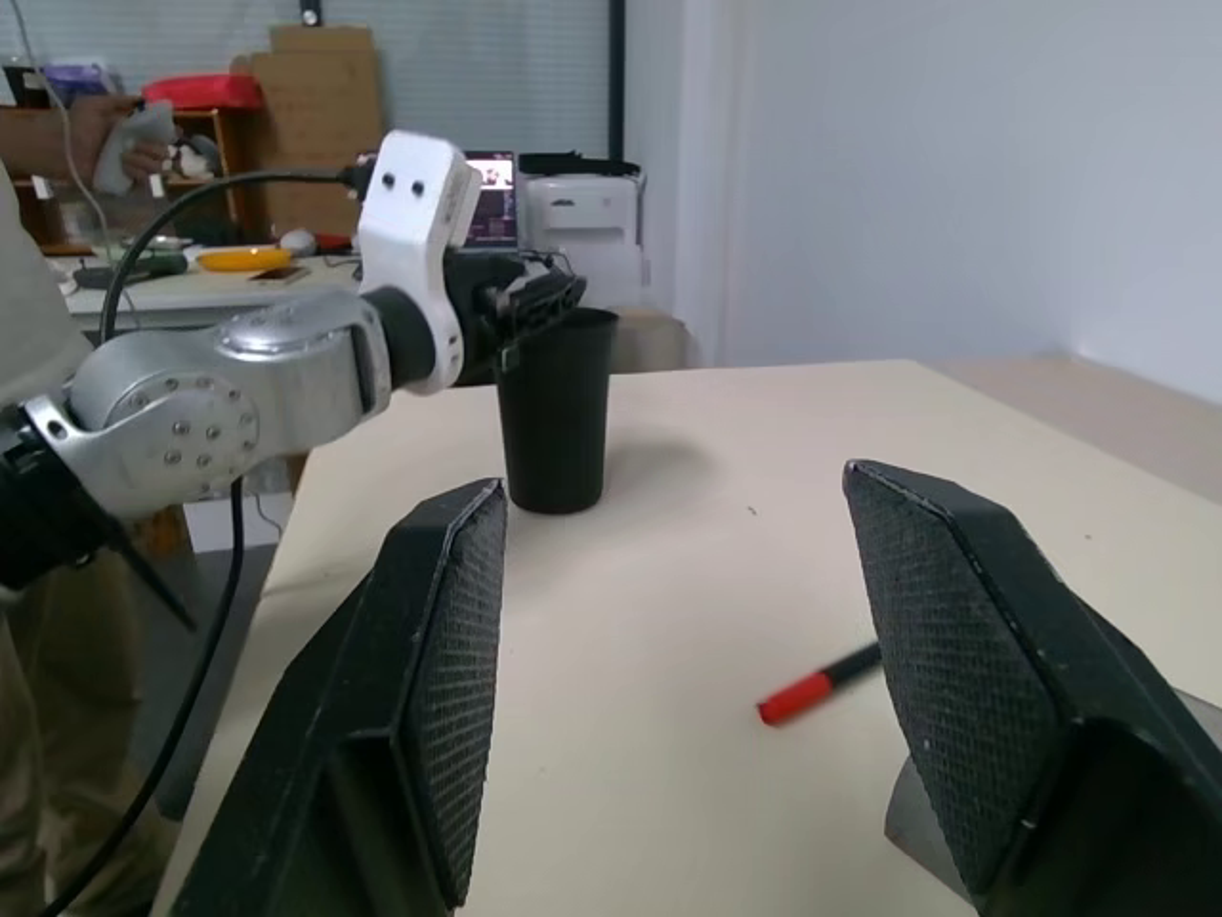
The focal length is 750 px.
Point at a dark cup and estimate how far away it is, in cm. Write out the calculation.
Position in the image: (554, 396)
Edges: (500, 404), (606, 414)
Size in the image = √((606 − 500)² + (414 − 404)²) = 106 px
True size ≈ 6.2 cm
Distance = focal length × true size ÷ size in the image = 750 × 6.2 ÷ 106 = 43.9 cm
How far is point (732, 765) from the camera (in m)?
0.282
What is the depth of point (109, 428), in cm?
25.4
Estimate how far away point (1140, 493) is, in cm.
49.7
